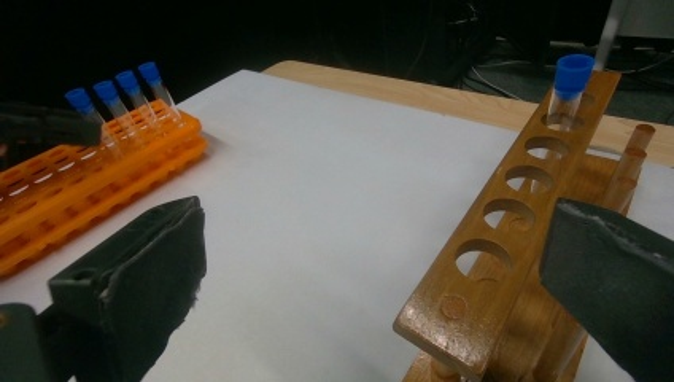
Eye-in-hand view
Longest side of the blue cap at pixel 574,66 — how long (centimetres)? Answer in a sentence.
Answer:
At full length, the blue cap at pixel 574,66 measures close to 2.2 centimetres.
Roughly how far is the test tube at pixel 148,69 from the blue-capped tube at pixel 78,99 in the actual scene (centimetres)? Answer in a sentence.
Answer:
The distance of the test tube at pixel 148,69 from the blue-capped tube at pixel 78,99 is about 6.7 centimetres.
